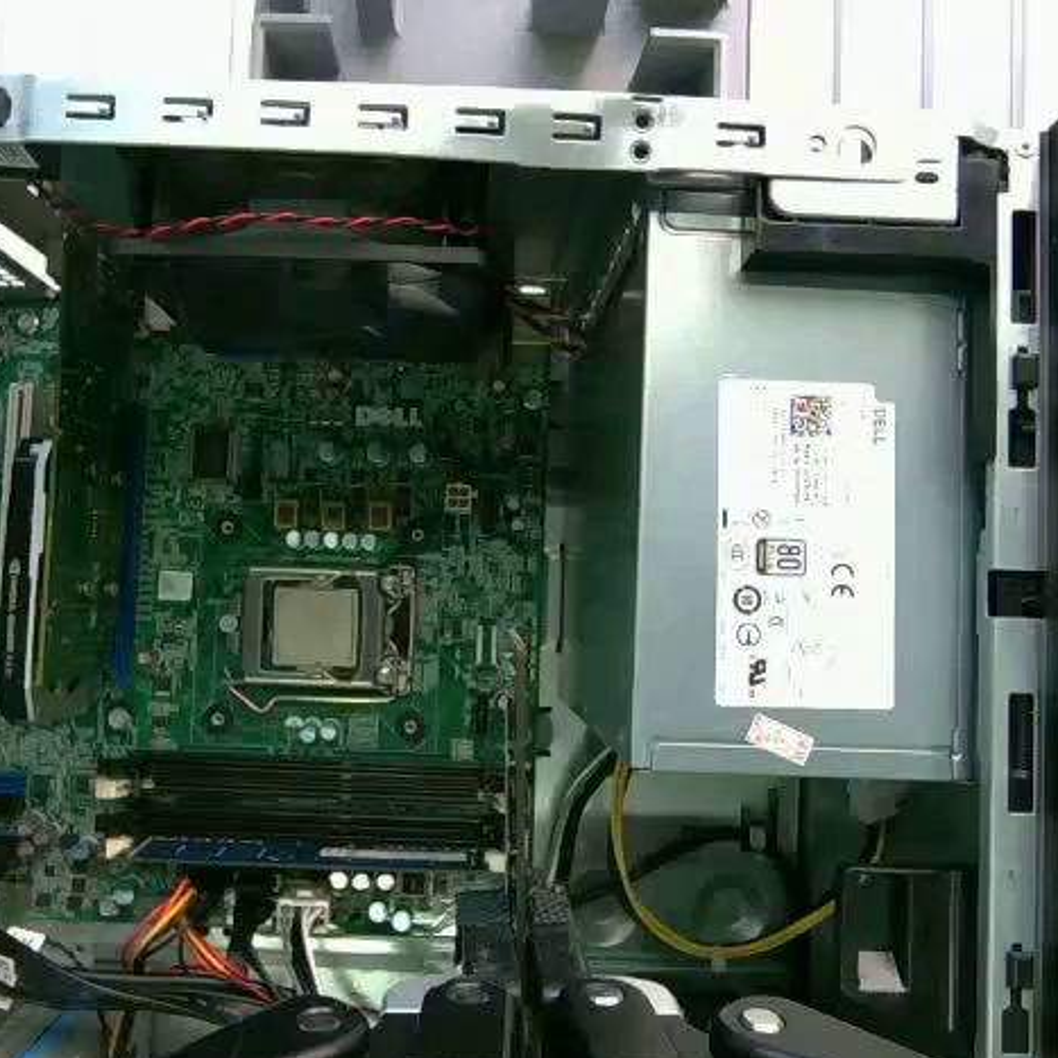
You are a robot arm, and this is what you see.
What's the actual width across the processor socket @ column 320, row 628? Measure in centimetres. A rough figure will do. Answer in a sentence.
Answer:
To fit around the processor socket @ column 320, row 628, the fingers should spread 5 centimetres.
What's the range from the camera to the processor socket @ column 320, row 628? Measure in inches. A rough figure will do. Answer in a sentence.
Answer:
From where the picture was taken, the processor socket @ column 320, row 628 is about 14 inches away.
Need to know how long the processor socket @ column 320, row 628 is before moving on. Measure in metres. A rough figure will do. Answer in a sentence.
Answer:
The longest visible dimension of the processor socket @ column 320, row 628 is 0.07 metres.
